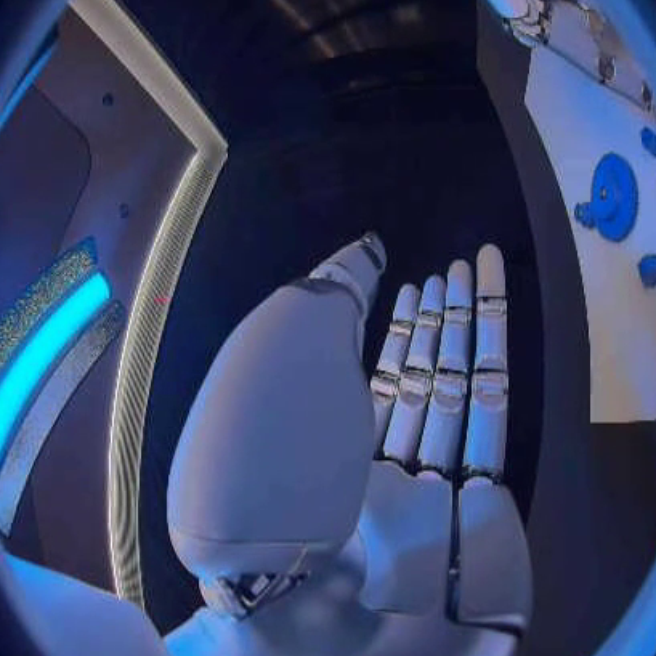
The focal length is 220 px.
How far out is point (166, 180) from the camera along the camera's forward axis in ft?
4.052

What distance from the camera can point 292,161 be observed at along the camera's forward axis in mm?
1109

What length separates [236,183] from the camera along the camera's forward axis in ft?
4.322

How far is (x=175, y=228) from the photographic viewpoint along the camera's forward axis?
4.300ft

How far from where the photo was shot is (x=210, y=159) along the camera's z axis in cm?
149.6

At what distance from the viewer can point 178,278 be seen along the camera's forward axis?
131.0 cm

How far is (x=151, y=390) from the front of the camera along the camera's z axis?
3.748 feet

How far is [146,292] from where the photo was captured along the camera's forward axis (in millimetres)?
1165

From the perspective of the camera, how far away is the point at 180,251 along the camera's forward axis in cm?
133.2
